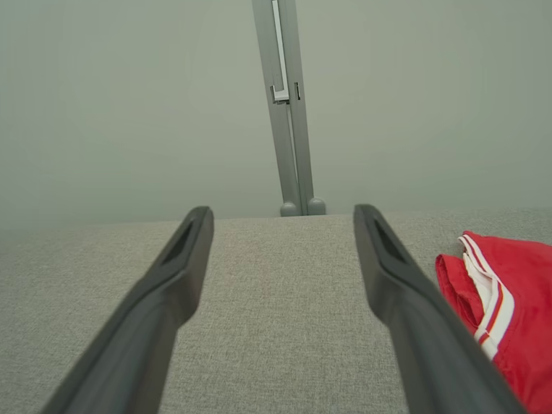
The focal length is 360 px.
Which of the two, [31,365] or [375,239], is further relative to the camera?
[31,365]

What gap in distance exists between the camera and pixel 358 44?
1.613 feet

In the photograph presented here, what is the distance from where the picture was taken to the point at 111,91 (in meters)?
0.569

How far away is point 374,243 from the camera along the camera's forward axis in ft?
0.305

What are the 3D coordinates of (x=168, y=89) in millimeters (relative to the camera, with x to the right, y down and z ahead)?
(-172, -188, 555)

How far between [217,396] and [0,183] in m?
0.712

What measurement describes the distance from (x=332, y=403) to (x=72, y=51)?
1.978ft

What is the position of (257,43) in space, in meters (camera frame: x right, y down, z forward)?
(-0.027, -0.238, 0.504)

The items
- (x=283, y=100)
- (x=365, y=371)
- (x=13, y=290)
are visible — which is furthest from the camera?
(x=283, y=100)

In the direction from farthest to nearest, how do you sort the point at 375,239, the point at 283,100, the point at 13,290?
1. the point at 283,100
2. the point at 13,290
3. the point at 375,239

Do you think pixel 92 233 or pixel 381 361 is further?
pixel 92 233

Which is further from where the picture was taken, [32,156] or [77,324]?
[32,156]

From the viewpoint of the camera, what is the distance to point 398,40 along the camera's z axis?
48.7 cm

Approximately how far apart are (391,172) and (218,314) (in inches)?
15.45

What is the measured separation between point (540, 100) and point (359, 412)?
0.522 m

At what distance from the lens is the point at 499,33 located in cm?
47.6

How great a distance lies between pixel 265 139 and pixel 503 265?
1.240 ft

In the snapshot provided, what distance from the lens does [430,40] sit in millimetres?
486

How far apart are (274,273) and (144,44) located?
407mm

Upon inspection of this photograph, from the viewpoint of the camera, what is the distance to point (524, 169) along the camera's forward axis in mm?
561

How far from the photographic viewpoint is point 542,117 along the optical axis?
0.521 meters

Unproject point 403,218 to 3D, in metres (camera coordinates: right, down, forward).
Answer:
(0.153, 0.014, 0.432)

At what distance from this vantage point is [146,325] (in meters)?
0.072
